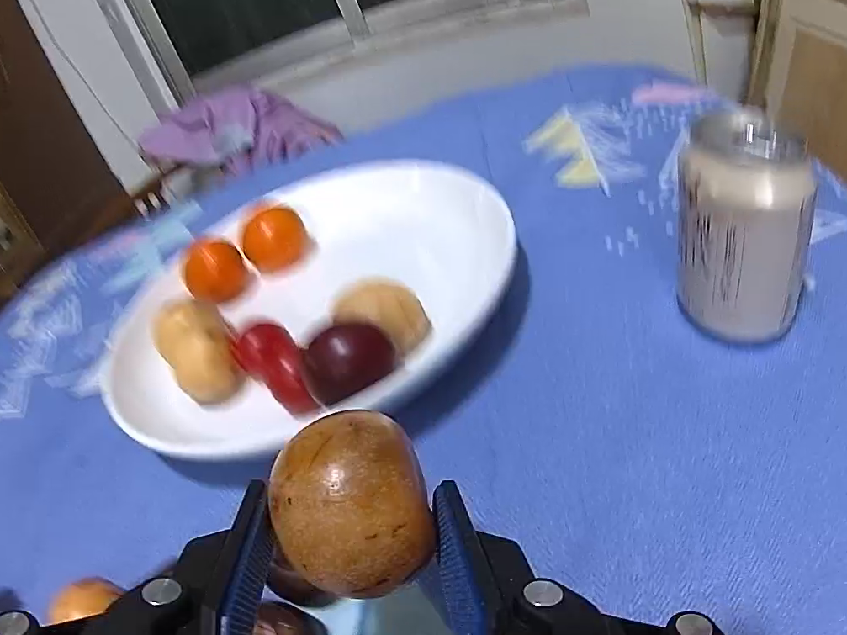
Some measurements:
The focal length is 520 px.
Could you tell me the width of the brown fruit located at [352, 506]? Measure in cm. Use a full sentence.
The brown fruit located at [352, 506] has a width of 3.4 cm.
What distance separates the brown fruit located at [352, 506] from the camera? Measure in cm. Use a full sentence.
The picture puts the brown fruit located at [352, 506] at a depth of 10.3 cm.
